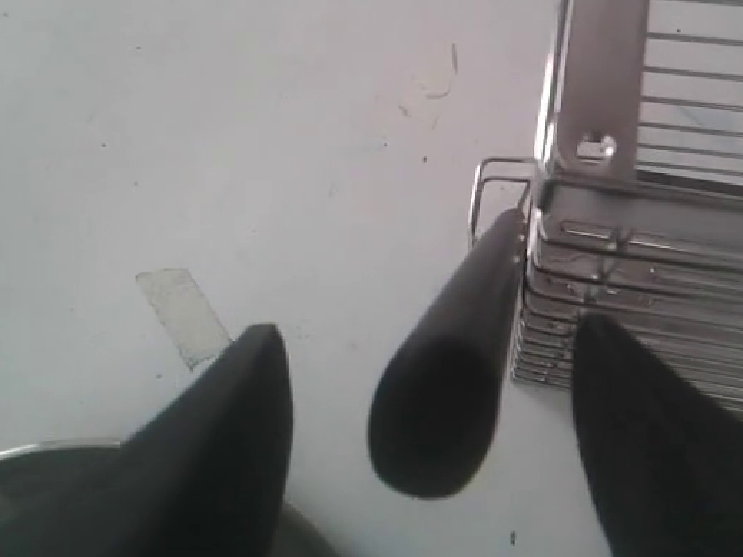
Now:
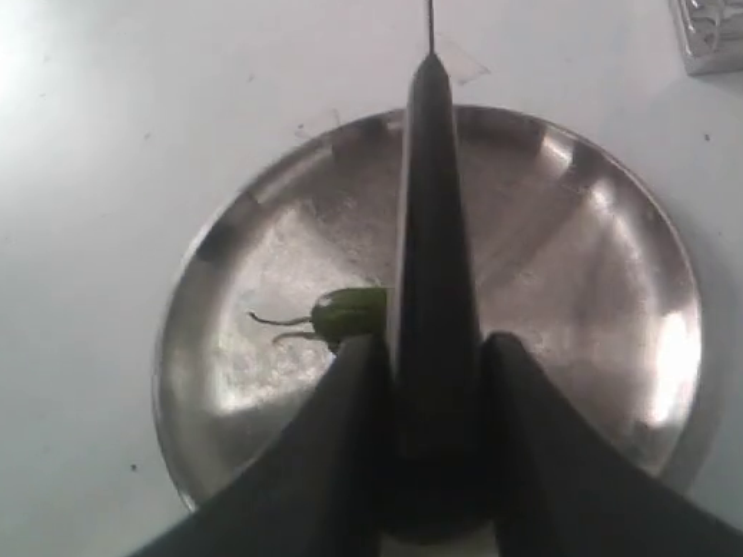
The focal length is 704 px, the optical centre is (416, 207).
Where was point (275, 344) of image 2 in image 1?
out of view
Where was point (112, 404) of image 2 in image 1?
out of view
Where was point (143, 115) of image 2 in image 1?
out of view
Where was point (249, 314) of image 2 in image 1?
out of view
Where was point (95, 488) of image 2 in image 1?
out of view
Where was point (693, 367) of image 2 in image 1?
out of view
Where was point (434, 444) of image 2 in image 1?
moved
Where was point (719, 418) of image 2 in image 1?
out of view
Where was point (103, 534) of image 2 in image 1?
out of view
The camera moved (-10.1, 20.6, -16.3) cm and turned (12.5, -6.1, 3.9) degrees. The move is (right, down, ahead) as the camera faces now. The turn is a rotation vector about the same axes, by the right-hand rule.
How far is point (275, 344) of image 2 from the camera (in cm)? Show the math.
In image 1: out of view, so can't triangulate
Depth by eye ~ 36.0 cm
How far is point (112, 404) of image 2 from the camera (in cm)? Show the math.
In image 1: out of view, so can't triangulate
Depth by eye ~ 35.9 cm
